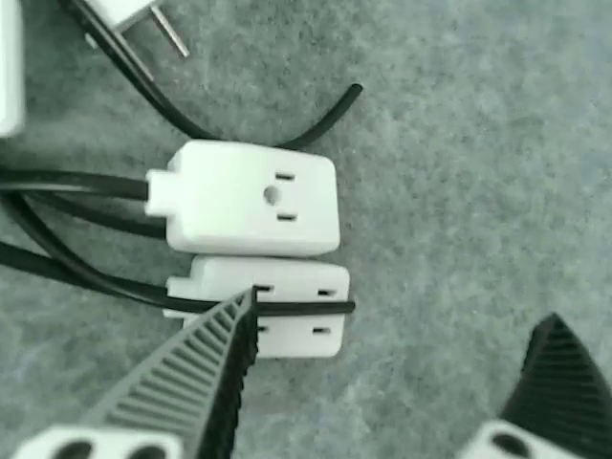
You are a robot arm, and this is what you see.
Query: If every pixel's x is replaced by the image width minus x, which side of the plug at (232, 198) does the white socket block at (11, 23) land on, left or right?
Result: Right.
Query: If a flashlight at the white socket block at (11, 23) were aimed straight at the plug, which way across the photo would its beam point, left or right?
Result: Right.
